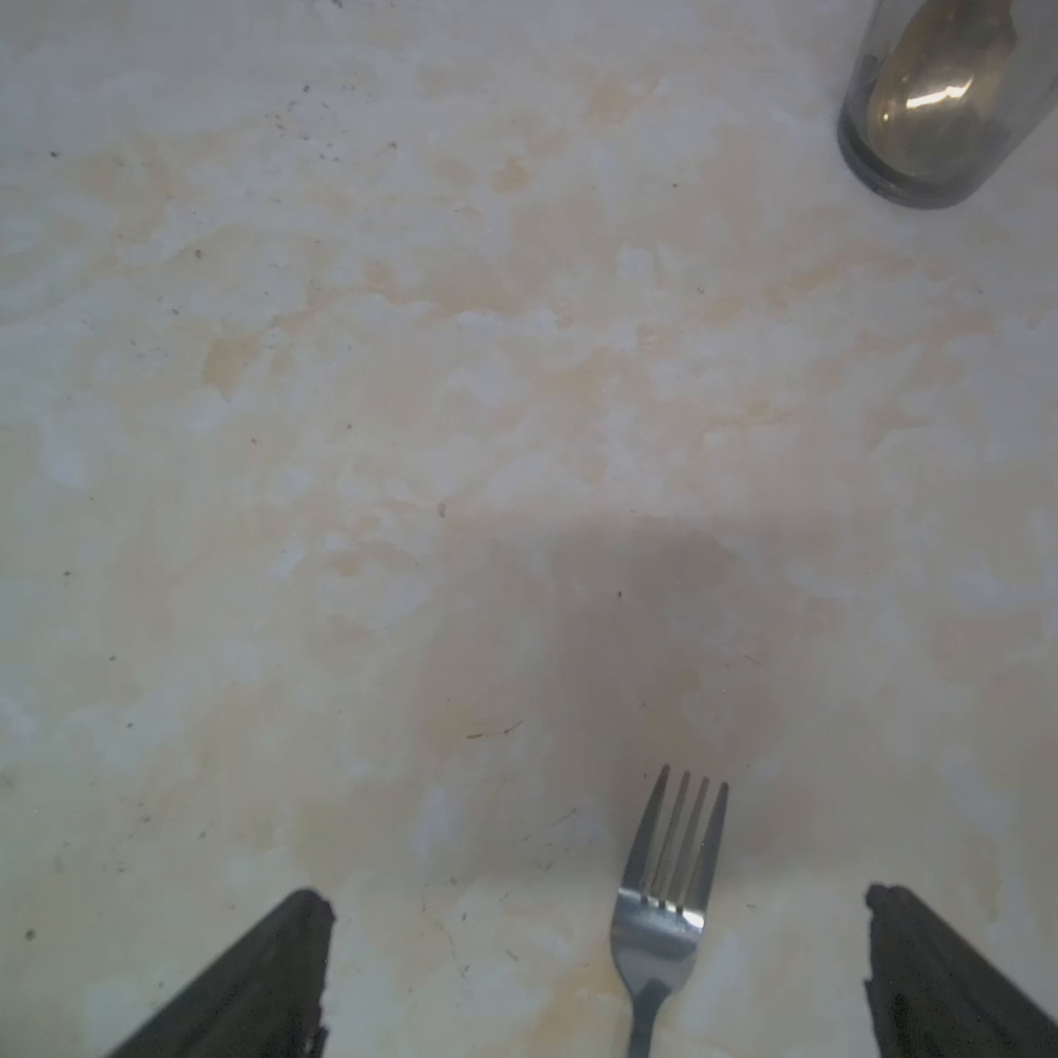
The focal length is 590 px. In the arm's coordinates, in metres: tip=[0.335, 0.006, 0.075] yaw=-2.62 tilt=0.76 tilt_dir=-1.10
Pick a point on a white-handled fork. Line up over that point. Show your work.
White-handled fork: pixel (671, 880)
Where the gripper would land: (594, 837)
Error right in the picture ≈ 0.021 m
Error up in the picture ≈ -0.008 m
Picture right, in the arm's axes = (cos(yaw), sin(yaw)) = (cos(-2.62), sin(-2.62)) = (-0.867, -0.498)
Picture up, in the arm's axes = (-sin(yaw), cos(yaw)) = (0.498, -0.867)
Move = error right * picture right + error up * picture up = 0.021 * (-0.867, -0.498) + (-0.008) * (0.498, -0.867) = (-0.022, -0.004) m
New position = tip + move = (0.335, 0.006) + (-0.022, -0.004) = (0.313, 0.002) m
Length of the move = sqrt((-0.022)^2 + (-0.004)^2) = 0.022 m
Lined up to begin with (within 0.02 m)? 0.022 >= 0.02, so no
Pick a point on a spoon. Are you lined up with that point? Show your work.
Spoon: pixel (951, 102)
Where the gripper would land: (594, 837)
Error right in the picture ≈ 0.106 m
Error up in the picture ≈ 0.200 m
Picture right, in the arm's axes = (cos(yaw), sin(yaw)) = (cos(-2.62), sin(-2.62)) = (-0.867, -0.498)
Picture up, in the arm's axes = (-sin(yaw), cos(yaw)) = (0.498, -0.867)
Move = error right * picture right + error up * picture up = 0.106 * (-0.867, -0.498) + 0.200 * (0.498, -0.867) = (0.008, -0.226) m
New position = tip + move = (0.335, 0.006) + (0.008, -0.226) = (0.343, -0.220) m
Length of the move = sqrt(0.008^2 + (-0.226)^2) = 0.226 m
Lined up (within 0.02 m)? 0.226 >= 0.02, so no
